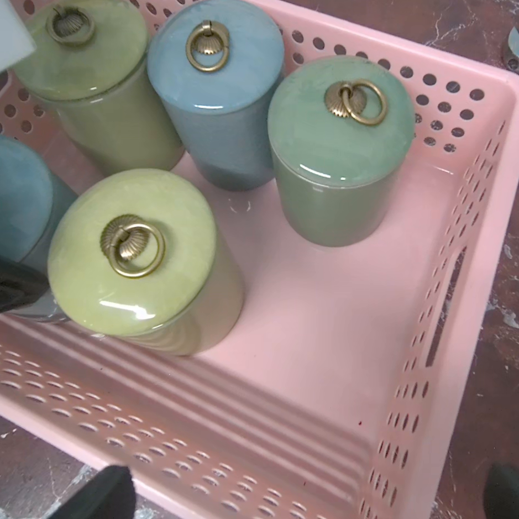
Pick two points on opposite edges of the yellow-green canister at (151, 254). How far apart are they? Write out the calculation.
Real size ≈ 7.7 cm
Endpoints: (127, 339), (175, 175)
Size in pixels = √((175 - 127)² + (339 - 175)²) = 171 px
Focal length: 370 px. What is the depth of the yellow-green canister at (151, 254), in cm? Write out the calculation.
Distance = focal length · real size / size in pixels = 370 · 7.7 / 171 = 16.7 cm
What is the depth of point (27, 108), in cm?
27.7
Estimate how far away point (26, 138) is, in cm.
28.3
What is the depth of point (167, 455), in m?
0.184
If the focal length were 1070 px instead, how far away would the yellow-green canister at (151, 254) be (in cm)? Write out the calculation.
Distance = focal length · real size / size in pixels = 1070 · 7.7 / 171 = 48.2 cm
